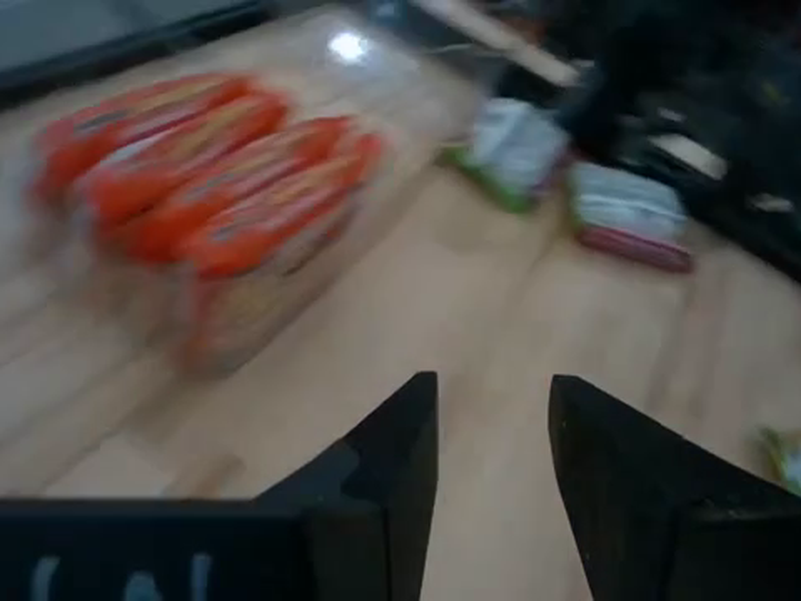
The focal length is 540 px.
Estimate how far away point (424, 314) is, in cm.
41.3
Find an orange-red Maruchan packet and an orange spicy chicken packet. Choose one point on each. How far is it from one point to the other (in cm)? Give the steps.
Orange-red Maruchan packet: at (77, 141), depth ≈ 26.3 cm
Orange spicy chicken packet: at (249, 284), depth ≈ 27.1 cm
Offset across the image ≈ 10.9 cm
Depth offset = 27.1 - 26.3 = 0.8 cm
Distance = √(offset across the image² + depth offset²) = √(10.9² + 0.8²) = 10.9 cm
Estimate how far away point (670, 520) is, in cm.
6.0
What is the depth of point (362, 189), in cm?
32.0
